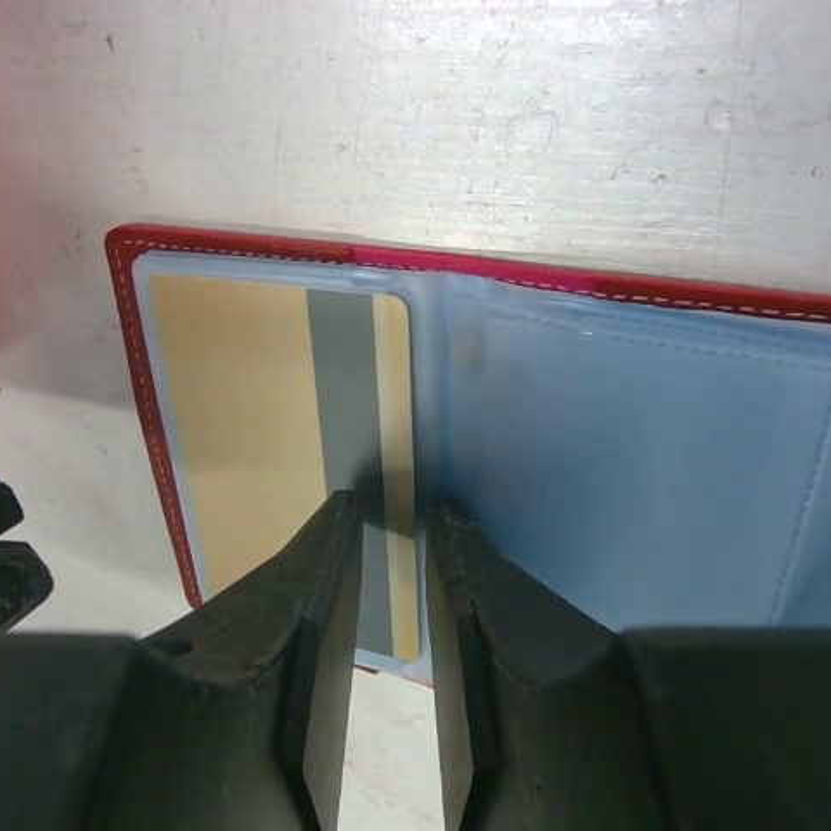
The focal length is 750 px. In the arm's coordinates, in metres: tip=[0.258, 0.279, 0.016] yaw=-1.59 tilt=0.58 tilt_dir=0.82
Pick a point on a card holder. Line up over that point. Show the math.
Card holder: pixel (700, 454)
Where the gripper would land: (391, 506)
Gap right in the image: about 0.054 m
Gap up in the image: about 0.026 m
Image right, in the arm's axes = (cos(yaw), sin(yaw)) = (cos(-1.59), sin(-1.59)) = (-0.019, -1.000)
Image up, in the arm's axes = (-sin(yaw), cos(yaw)) = (1.000, -0.019)
Move = gap right * image right + gap up * image up = 0.054 * (-0.019, -1.000) + 0.026 * (1.000, -0.019) = (0.025, -0.054) m
Goal = tip + move = (0.258, 0.279) + (0.025, -0.054) = (0.283, 0.225) m
Distance to move = sqrt(0.025^2 + (-0.054)^2) = 0.060 m
Lined up already (within 0.02 m)? 0.060 >= 0.02, so no
